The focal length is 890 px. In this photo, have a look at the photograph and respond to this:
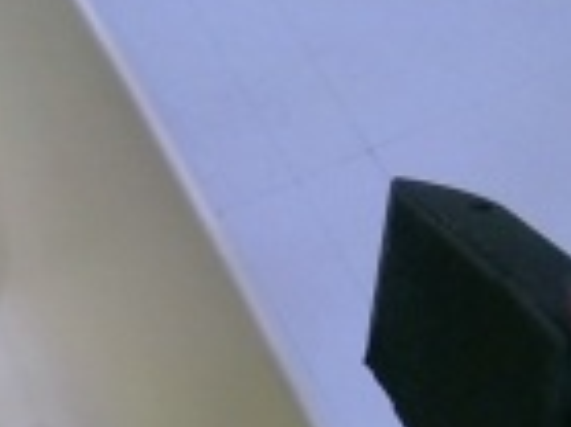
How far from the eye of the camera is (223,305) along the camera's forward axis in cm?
13.4

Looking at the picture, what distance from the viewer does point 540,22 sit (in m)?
0.372

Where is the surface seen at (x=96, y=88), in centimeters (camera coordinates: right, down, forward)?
(-3.1, -2.0, 14.6)

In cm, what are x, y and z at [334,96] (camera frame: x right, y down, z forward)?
(1.6, -4.1, 33.1)

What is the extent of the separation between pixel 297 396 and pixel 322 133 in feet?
0.721

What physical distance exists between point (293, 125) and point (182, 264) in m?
0.182

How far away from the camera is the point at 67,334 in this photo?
258 millimetres

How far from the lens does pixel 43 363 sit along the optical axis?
253 millimetres

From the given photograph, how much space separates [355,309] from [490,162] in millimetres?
80

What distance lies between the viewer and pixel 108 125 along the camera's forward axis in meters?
0.148

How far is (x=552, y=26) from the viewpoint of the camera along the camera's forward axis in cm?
37.3

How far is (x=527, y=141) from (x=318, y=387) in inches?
4.97

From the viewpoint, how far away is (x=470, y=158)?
13.22 inches

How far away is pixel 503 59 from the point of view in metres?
0.359

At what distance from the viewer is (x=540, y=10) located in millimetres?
374

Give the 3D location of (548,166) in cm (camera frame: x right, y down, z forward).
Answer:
(9.1, -1.5, 34.3)

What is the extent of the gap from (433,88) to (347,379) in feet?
0.386

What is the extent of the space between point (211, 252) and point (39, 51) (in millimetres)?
61
